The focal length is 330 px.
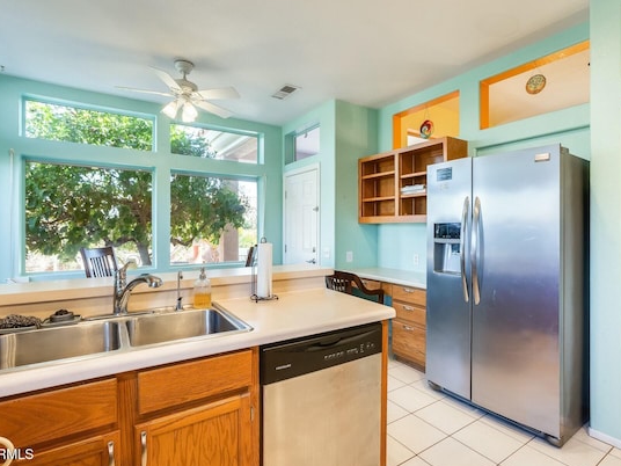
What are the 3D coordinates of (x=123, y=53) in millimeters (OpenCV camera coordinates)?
(-1663, -1598, 2956)

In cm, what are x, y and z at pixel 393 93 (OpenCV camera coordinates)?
(96, -161, 370)

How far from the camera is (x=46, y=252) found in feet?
12.6

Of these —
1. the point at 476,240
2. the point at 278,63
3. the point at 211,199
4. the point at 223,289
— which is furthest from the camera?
the point at 211,199

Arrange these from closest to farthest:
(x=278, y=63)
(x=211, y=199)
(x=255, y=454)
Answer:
(x=255, y=454), (x=278, y=63), (x=211, y=199)

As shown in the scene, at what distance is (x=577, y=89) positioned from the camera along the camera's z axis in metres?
3.58

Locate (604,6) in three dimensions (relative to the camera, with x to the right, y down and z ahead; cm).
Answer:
(185, -143, 197)

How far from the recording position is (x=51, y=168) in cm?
385

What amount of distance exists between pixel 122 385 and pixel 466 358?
2241 mm

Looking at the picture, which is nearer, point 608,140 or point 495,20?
point 608,140

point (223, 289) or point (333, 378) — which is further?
point (223, 289)

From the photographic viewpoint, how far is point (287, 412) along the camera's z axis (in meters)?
1.38

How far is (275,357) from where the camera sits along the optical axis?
135 cm

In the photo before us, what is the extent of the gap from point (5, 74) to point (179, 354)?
13.4ft

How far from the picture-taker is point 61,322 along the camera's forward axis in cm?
146

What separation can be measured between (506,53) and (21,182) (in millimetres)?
5048

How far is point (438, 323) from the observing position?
2596 mm

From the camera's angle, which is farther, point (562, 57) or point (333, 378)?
point (562, 57)

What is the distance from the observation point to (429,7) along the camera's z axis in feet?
7.32

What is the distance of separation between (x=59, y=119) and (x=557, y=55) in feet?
16.5

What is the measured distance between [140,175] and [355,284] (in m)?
3.09

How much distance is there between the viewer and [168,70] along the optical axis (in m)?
3.25

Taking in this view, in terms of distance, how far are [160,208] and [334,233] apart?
7.40 ft
